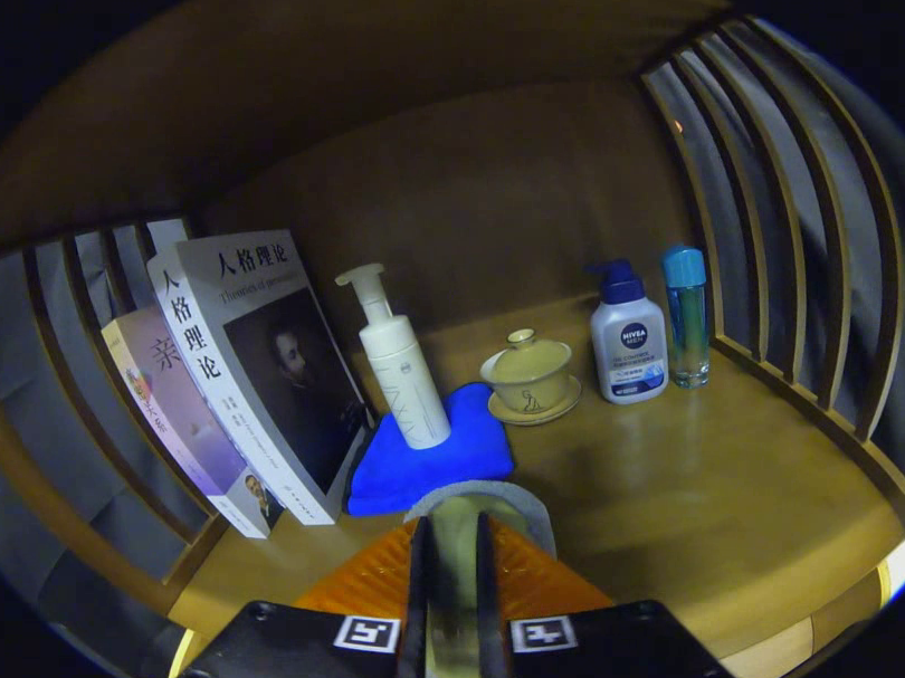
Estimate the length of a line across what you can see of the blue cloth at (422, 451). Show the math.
Physical size ~ 12.7 cm
Endpoints: (353, 474), (503, 425)
Apparent size = sqrt((503 - 353)**2 + (474 - 425)**2) = 158 px
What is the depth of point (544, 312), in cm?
35.2
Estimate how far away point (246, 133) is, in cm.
19.8
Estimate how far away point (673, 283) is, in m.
0.246
